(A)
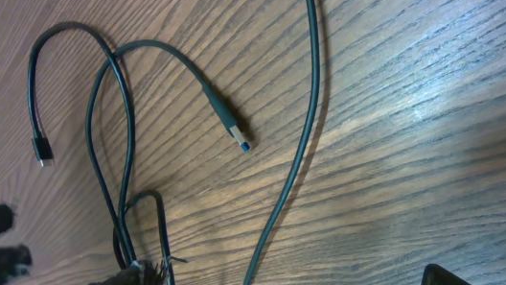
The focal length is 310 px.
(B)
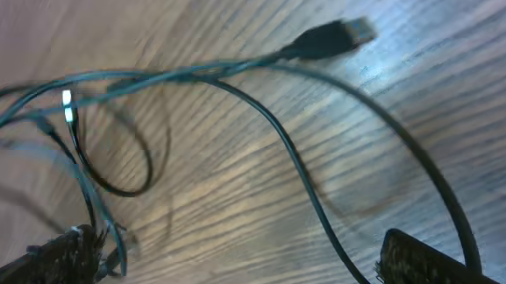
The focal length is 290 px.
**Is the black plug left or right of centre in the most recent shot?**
right

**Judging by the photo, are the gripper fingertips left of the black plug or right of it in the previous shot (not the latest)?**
right

